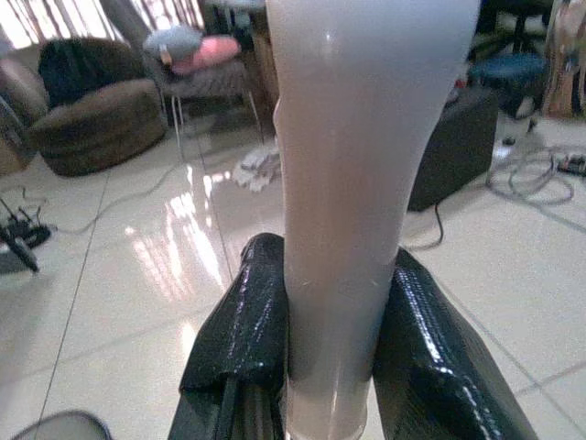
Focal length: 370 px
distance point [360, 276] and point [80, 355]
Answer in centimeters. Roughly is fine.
113 centimeters
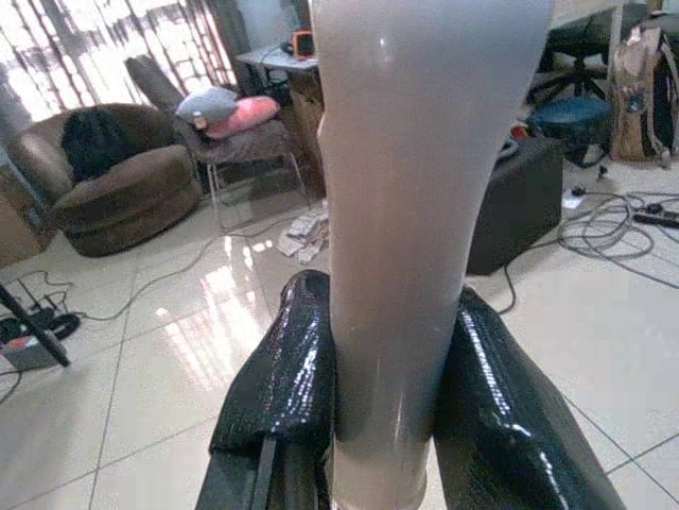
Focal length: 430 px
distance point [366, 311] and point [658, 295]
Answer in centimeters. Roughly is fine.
119 centimeters
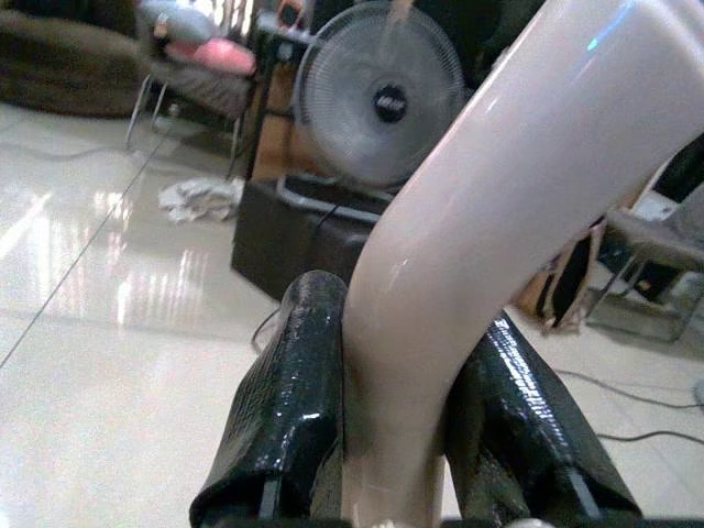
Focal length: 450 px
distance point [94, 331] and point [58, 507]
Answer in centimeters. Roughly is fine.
36 centimeters
